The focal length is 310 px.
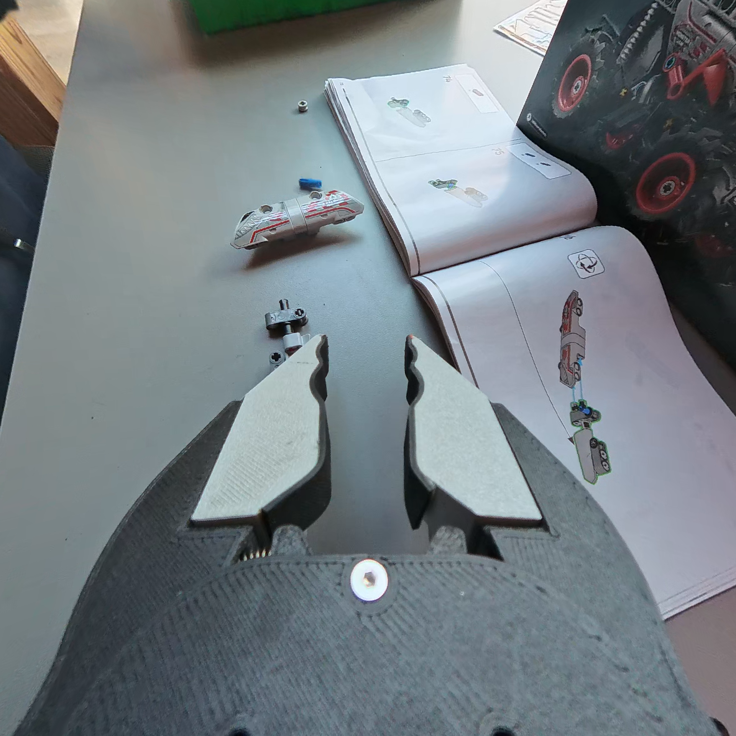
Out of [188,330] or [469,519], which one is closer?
[469,519]

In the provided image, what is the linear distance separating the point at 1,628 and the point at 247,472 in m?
0.159

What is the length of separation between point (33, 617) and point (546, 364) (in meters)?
0.260

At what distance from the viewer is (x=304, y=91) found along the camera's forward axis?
257 mm

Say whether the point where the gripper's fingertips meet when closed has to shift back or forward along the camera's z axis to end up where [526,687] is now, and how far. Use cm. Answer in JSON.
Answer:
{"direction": "back", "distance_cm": 11.3}

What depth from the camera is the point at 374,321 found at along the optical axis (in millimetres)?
180

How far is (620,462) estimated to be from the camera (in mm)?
151

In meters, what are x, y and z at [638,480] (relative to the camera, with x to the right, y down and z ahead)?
(0.130, 0.054, 0.148)

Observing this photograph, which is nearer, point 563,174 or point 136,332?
point 136,332

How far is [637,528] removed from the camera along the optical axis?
0.141m

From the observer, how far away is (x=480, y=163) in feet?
0.704

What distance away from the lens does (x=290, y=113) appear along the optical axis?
0.809 feet

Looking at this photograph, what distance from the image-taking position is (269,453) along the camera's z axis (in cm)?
7.6

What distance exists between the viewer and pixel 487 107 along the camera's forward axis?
9.63 inches

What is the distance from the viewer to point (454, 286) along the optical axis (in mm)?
169

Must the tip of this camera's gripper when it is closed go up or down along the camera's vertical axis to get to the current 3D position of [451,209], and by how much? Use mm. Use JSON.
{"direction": "up", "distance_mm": 84}

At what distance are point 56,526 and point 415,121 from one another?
1.074 ft

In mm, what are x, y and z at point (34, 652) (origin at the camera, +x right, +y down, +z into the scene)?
(-135, 115, 125)

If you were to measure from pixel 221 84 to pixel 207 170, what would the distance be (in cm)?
10.1

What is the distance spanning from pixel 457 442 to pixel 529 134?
26.2cm

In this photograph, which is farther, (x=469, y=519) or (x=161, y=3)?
(x=161, y=3)

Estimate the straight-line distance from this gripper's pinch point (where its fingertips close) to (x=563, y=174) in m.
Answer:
0.173

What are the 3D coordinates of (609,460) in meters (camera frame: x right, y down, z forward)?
(0.118, 0.045, 0.152)

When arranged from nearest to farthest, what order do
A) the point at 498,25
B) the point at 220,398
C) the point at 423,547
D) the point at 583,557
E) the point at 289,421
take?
the point at 583,557
the point at 289,421
the point at 423,547
the point at 220,398
the point at 498,25

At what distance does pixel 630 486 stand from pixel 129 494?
9.38 inches

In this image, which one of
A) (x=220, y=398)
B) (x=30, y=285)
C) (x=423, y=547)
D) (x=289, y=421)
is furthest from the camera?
(x=30, y=285)

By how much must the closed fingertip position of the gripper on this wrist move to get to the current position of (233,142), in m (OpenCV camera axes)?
(-0.102, -0.157, 0.082)
